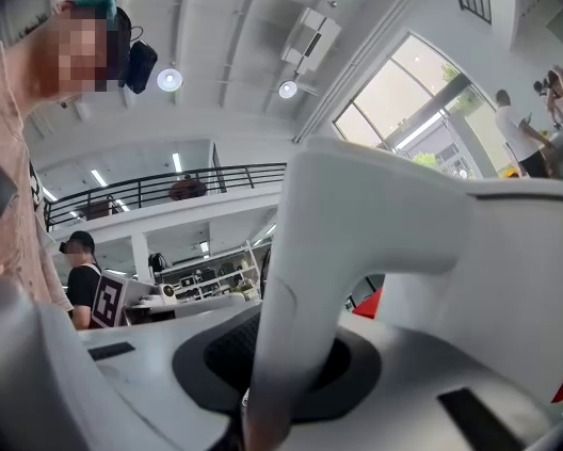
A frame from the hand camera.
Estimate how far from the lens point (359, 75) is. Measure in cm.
275.6

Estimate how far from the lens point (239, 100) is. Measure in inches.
146.4

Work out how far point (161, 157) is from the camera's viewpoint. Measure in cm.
406.3

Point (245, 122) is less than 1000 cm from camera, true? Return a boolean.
True

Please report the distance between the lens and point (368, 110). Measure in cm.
328.4

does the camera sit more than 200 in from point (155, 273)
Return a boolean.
False

